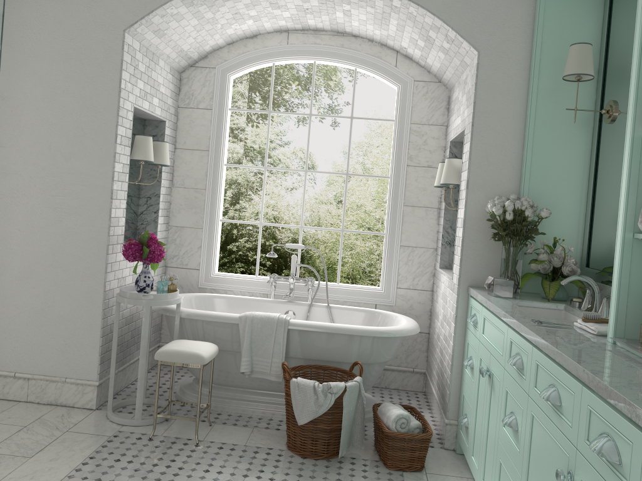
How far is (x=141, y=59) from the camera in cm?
429

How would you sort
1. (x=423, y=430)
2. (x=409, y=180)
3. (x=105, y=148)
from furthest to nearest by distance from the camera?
(x=409, y=180) → (x=105, y=148) → (x=423, y=430)

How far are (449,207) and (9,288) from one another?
11.2 ft

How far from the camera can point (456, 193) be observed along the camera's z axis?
15.5ft

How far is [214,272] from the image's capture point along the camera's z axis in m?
5.19

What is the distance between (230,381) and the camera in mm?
4241

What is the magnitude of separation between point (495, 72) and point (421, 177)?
1.42 meters

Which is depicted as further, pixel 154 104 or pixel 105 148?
pixel 154 104

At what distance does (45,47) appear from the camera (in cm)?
403

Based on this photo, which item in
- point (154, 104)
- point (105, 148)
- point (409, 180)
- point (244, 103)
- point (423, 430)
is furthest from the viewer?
point (244, 103)

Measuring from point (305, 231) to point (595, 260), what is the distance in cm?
703

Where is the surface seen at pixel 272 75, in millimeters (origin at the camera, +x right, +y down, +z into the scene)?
(-451, -1315, 5152)

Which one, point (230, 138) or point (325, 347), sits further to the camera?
point (230, 138)

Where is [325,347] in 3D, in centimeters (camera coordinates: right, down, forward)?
(3, 96, 407)

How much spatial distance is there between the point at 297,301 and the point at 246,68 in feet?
7.19

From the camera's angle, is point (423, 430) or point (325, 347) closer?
point (423, 430)

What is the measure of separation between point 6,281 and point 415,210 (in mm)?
3345

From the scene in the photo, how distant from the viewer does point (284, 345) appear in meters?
3.98

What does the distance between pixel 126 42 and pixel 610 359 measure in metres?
3.64

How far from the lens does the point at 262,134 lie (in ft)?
33.7

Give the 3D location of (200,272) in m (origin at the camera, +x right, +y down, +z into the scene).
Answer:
(-1.13, 0.51, 5.18)

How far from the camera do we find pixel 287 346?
409cm

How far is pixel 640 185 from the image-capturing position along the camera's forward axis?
2234 mm
